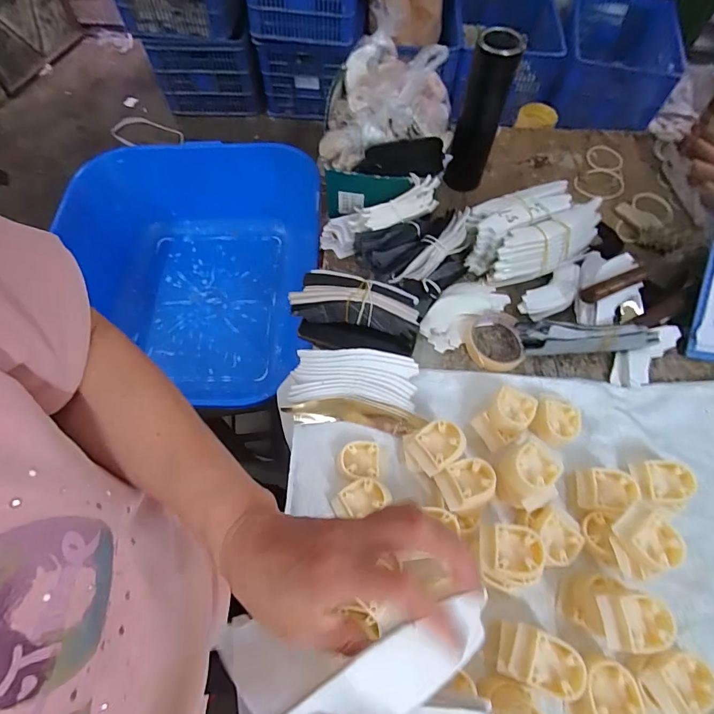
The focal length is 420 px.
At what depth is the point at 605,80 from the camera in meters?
1.649

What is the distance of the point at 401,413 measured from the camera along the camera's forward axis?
1.717 ft

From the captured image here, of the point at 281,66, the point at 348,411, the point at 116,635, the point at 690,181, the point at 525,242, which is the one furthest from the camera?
the point at 281,66

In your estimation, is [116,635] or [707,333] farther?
[707,333]

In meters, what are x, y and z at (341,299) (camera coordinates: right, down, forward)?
(-0.020, -0.077, 0.561)

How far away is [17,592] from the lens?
0.494 feet

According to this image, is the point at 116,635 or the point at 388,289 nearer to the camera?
the point at 116,635

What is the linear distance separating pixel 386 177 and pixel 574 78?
1561 millimetres

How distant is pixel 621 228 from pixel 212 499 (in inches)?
30.66

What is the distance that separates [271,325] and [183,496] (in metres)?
0.668

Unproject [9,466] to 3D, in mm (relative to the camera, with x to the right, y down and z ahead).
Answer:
(-133, 42, 161)

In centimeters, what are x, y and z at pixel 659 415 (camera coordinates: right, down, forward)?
(40.1, 7.8, 55.3)

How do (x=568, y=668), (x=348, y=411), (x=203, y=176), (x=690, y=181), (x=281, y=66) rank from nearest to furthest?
(x=568, y=668) < (x=348, y=411) < (x=690, y=181) < (x=203, y=176) < (x=281, y=66)

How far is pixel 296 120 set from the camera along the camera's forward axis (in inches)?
75.39

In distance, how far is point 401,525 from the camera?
0.223 m

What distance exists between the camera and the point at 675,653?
1.334ft

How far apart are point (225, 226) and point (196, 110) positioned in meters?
1.209

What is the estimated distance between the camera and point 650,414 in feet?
1.819

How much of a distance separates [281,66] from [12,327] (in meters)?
1.927

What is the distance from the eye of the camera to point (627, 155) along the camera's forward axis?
31.53 inches

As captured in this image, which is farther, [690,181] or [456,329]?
[690,181]

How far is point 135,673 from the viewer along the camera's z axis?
212 millimetres

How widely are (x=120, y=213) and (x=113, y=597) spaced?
0.984 meters
